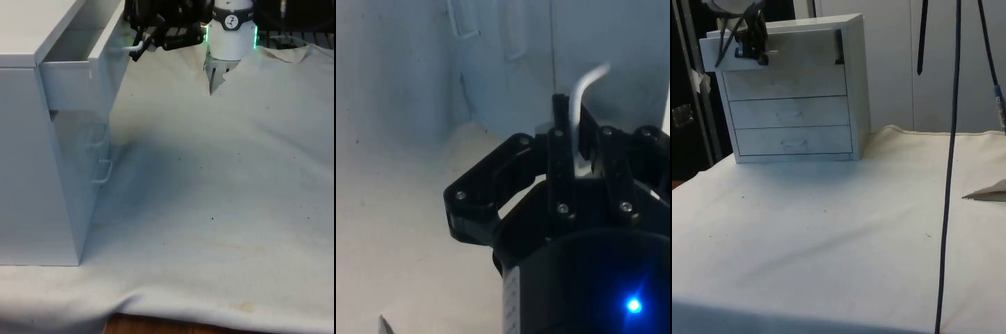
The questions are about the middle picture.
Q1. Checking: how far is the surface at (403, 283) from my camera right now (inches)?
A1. 26.1 in

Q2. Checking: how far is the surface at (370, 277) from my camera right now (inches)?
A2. 24.1 in

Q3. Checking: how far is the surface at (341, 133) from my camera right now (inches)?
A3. 18.9 in

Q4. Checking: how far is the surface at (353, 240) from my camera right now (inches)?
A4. 22.1 in

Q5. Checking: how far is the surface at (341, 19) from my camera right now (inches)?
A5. 16.7 in

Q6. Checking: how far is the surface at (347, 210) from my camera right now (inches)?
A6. 21.0 in

